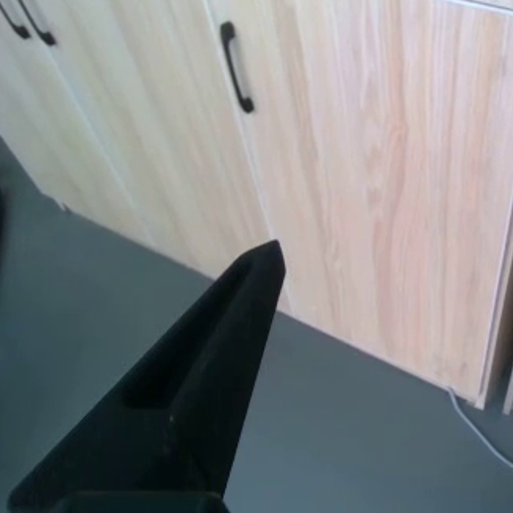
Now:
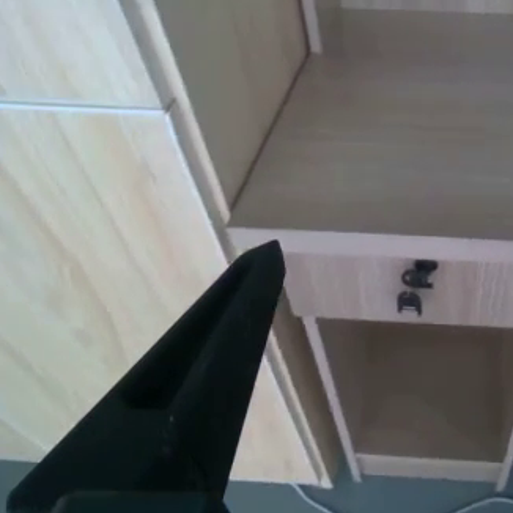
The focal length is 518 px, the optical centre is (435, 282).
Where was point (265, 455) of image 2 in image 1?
[449, 351]
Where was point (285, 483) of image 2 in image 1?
[446, 389]
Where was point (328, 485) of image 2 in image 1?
[480, 405]
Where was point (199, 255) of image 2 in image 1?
[502, 144]
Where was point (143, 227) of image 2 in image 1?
[471, 113]
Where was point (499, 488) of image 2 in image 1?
out of view
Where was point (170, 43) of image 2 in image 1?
out of view
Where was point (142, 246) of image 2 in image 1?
[460, 129]
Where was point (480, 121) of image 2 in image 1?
out of view
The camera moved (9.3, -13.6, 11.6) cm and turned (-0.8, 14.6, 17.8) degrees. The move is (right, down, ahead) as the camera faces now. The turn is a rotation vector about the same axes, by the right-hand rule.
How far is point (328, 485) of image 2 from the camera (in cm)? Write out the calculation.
In image 1: (480, 405)
Lens distortion: small
With the camera's turn undone = (480, 405) rotated by (0.8, -14.6, -17.8) degrees = (384, 398)
Parallax in y = 398 - 485 = -87 px
Pixels from centre = 398 - 282 = 116 px
Depth = (focal length * move down - pixels from centre * move ahead) / parallax = (518 * (-13.6) - 116 * 11.6) / (-87) = (-7044.8 - 1345.6) / (-87) = -8390.4 / (-87) = 96.4 cm
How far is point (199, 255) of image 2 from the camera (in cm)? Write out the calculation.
In image 1: (502, 144)
Lens distortion: small
With the camera's turn undone = (502, 144) rotated by (0.8, -14.6, -17.8) degrees = (324, 141)
Parallax in x = 324 - 199 = 125 px
Pixels from centre = 324 - 435 = -111 px
Depth = (focal length * move right - pixels from centre * move ahead) / parallax = (518 * 9.3 - (-111) * 11.6) / 125 = (4817.4 - (-1287.6)) / 125 = 6105 / 125 = 48.8 cm
